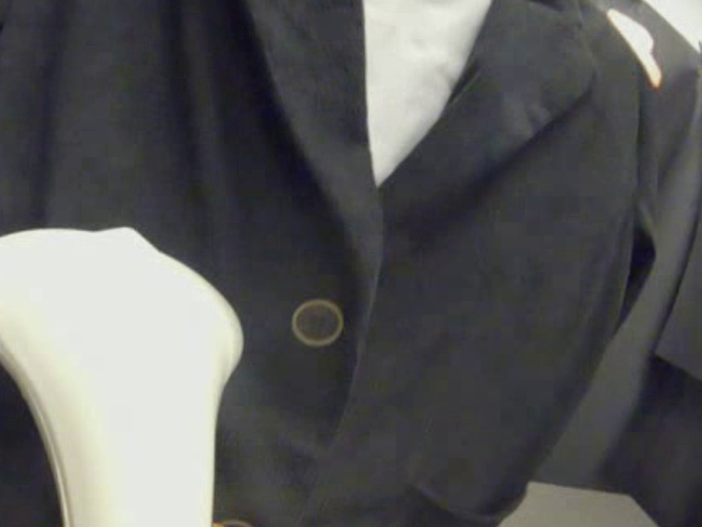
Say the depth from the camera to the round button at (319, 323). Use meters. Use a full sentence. The round button at (319, 323) is at a depth of 0.217 m.
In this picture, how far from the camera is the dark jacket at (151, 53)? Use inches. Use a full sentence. From the lens, the dark jacket at (151, 53) is about 7.2 in away.
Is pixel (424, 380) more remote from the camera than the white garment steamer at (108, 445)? yes
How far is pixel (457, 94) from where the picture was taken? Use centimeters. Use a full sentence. Looking through the camera, pixel (457, 94) is about 23.1 cm away.
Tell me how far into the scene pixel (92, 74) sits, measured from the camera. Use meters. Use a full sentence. Pixel (92, 74) sits 0.176 m from the camera.
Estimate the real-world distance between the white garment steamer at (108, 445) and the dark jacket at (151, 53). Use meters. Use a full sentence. Measured point to point, the white garment steamer at (108, 445) and the dark jacket at (151, 53) are 0.163 m apart.
